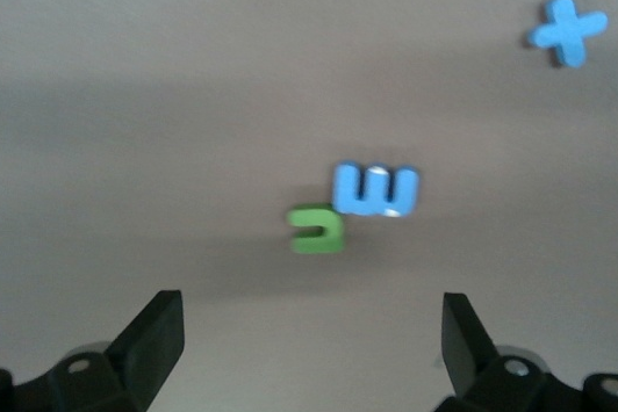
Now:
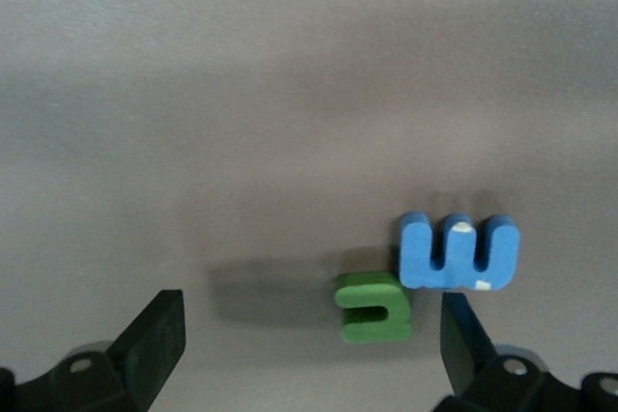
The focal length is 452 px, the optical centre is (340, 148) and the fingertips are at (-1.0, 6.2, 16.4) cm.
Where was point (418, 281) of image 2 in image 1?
[347, 208]
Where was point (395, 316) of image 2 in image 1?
[331, 233]
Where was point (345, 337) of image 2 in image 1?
[294, 248]
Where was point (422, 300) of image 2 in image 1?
[349, 221]
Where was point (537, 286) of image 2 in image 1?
[429, 215]
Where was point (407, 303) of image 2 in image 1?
[340, 224]
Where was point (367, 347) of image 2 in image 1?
[311, 257]
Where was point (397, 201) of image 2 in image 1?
[334, 151]
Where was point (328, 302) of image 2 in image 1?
[283, 224]
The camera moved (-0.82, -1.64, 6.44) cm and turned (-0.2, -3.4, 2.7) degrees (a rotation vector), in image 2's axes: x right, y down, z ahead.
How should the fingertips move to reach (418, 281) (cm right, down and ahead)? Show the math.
Same point in image 1: (347, 208)
Lens distortion: small
With the camera's turn undone = (347, 208) rotated by (0.2, 3.4, -2.7) degrees = (377, 206)
Parallax in y = 206 - 281 = -75 px
Pixels from centre = 206 - 148 = 58 px
Depth = (focal length × move down - pixels from centre × move ahead) / parallax = (452 × (-1.64) - 58 × 6.44) / (-75) = (-741.28 - 373.52) / (-75) = -1114.8 / (-75) = 14.9 cm
Right of the camera = (x - centre x) × depth / focal length = (418 - 340) × 14.9 / 452 = 2.6 cm
Down from the camera = (y - centre y) × depth / focal length = (281 - 148) × 14.9 / 452 = 4.4 cm
Offset = (right, down, depth) - fingertips = (2.6, 4.4, 14.9) - (-1.0, 6.2, 16.4) = (3.6, -1.8, -1.5) cm
If I closed now, would that point be between the fingertips? no
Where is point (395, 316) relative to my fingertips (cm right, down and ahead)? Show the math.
Same point in image 1: (331, 233)
Lens distortion: small
With the camera's turn undone = (331, 233) rotated by (0.2, 3.4, -2.7) degrees = (362, 231)
Parallax in y = 231 - 316 = -85 px
Pixels from centre = 231 - 148 = 83 px
Depth = (focal length × move down - pixels from centre × move ahead) / parallax = (452 × (-1.64) - 83 × 6.44) / (-85) = (-741.28 - 534.52) / (-85) = -1275.8 / (-85) = 15.0 cm
Right of the camera = (x - centre x) × depth / focal length = (395 - 340) × 15.0 / 452 = 1.8 cm
Down from the camera = (y - centre y) × depth / focal length = (316 - 148) × 15.0 / 452 = 5.6 cm
Offset = (right, down, depth) - fingertips = (1.8, 5.6, 15.0) - (-1.0, 6.2, 16.4) = (2.8, -0.6, -1.4) cm
If I closed now, would that point be between the fingertips? maybe
